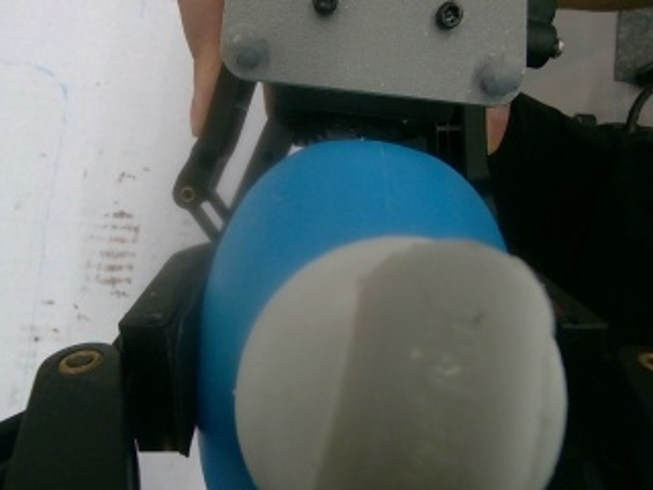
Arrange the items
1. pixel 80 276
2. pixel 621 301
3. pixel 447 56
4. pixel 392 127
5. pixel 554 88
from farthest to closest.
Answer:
pixel 554 88
pixel 621 301
pixel 80 276
pixel 392 127
pixel 447 56

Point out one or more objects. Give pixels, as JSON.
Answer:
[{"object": "white cap", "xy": [398, 368]}]

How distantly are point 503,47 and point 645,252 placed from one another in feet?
1.367

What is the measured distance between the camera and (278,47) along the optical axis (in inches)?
4.39

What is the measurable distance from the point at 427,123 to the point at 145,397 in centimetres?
10.9

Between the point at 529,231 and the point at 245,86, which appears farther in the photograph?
the point at 529,231

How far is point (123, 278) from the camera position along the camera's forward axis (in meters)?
0.364

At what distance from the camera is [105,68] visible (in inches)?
14.61

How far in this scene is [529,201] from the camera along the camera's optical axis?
507 millimetres

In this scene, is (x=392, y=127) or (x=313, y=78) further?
(x=392, y=127)

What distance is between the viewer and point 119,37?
37.4 centimetres

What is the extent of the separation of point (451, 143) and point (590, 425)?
91 millimetres

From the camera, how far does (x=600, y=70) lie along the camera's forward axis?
1206 millimetres

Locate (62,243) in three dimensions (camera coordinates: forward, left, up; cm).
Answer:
(35.9, 22.4, 0.1)

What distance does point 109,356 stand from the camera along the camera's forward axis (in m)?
0.069

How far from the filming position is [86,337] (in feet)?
1.173

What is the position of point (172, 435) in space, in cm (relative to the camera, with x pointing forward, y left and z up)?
(7.2, 2.6, -3.2)

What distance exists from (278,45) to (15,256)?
13.90 inches
